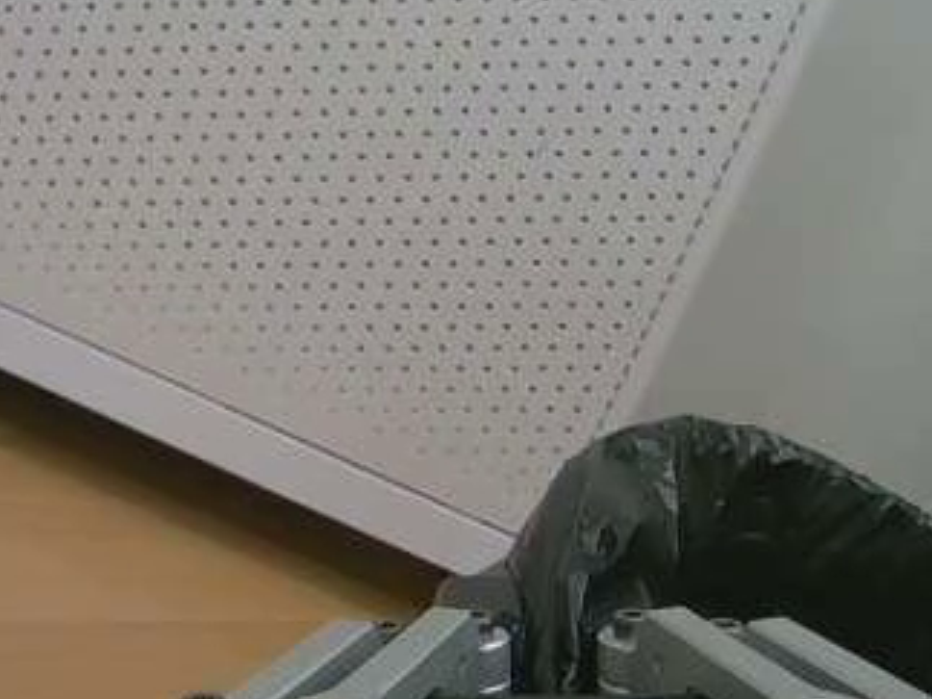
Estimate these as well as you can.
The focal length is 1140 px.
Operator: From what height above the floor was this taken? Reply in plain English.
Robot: The camera is at 36.0 centimetres.
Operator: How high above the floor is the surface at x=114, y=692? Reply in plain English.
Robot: Its height is 0.0 centimetres.
